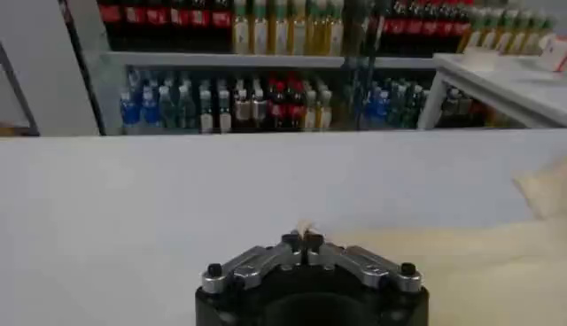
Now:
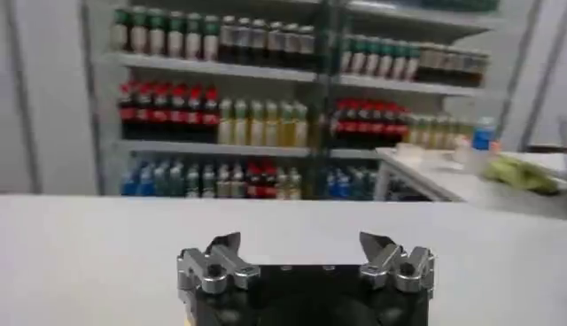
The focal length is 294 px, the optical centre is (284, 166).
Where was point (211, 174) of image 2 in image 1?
[226, 93]
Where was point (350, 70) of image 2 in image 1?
out of view
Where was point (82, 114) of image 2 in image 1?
[57, 19]
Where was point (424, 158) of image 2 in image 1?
[498, 66]
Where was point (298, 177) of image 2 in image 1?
[328, 93]
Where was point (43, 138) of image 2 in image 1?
[17, 52]
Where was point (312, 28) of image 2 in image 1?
out of view
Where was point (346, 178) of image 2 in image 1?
[387, 93]
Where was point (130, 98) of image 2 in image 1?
out of view
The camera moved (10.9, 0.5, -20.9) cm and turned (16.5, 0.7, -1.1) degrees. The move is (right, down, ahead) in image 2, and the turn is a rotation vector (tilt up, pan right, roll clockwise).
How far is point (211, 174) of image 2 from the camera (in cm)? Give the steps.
Same point in image 1: (226, 93)
Lens distortion: small
With the camera's turn undone = (226, 93) rotated by (-16.5, -0.7, 1.1) degrees = (225, 178)
Shift in x = 225 − 211 = 14 px
Pixels from centre = 225 − 284 = -59 px
Depth = (focal length × move right − pixels from centre × move ahead) ÷ shift = (294 × 10.9 − (-59) × (-20.9)) ÷ 14 = (3204.6 − 1233.1) ÷ 14 = 1971.5 ÷ 14 = 140.8 cm
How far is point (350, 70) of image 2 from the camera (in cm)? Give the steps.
Same point in image 1: out of view, so can't triangulate
Depth by eye ≈ 143.2 cm
